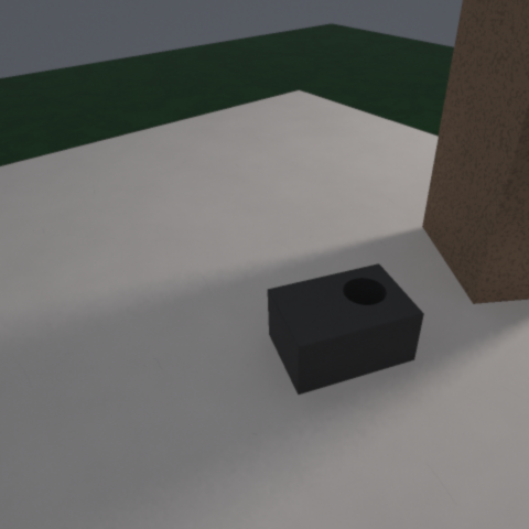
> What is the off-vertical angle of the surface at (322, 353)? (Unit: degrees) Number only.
0
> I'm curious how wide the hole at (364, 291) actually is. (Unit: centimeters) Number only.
2.5
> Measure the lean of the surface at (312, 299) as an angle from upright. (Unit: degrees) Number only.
90
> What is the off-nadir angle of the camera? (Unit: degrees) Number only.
55
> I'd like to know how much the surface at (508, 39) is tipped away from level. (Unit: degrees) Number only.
90
